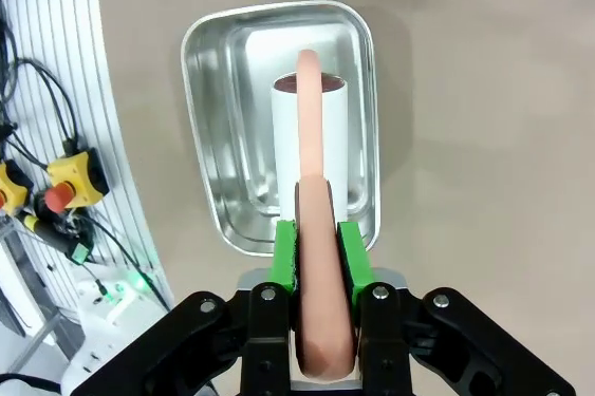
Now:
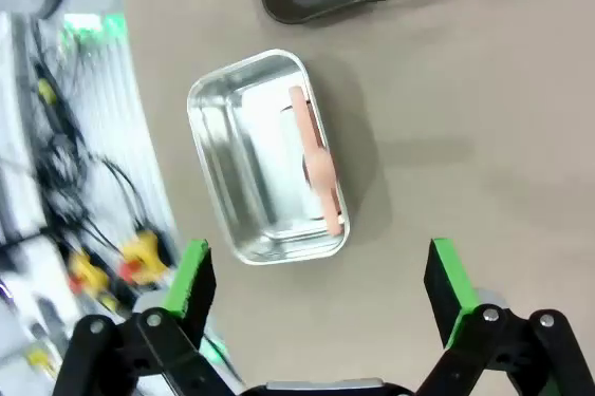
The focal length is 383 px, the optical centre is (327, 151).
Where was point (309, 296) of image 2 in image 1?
hidden
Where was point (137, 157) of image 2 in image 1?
[75, 63]
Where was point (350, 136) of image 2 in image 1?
[385, 115]
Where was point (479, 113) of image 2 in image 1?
[533, 124]
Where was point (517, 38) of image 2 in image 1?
[594, 58]
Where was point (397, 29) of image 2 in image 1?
[477, 4]
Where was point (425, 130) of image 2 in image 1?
[473, 128]
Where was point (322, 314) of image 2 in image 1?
hidden
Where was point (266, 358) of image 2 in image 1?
hidden
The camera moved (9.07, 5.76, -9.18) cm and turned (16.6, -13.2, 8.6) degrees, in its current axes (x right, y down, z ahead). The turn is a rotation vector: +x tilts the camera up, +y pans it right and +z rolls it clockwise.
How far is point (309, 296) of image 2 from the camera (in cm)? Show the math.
In image 1: hidden, so can't triangulate
Depth ≈ 40.8 cm
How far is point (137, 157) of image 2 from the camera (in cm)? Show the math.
In image 1: (75, 63)
Lens distortion: too large to triangulate
Depth ≈ 65.1 cm
